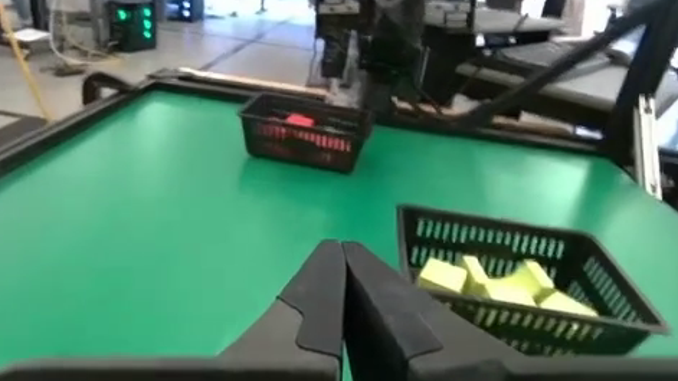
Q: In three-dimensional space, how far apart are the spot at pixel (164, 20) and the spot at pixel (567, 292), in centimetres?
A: 529.4 cm
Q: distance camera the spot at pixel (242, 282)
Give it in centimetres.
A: 34.5 cm
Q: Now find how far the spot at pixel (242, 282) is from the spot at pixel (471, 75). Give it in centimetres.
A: 75.5 cm
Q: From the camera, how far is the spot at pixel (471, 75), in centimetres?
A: 95.3 cm
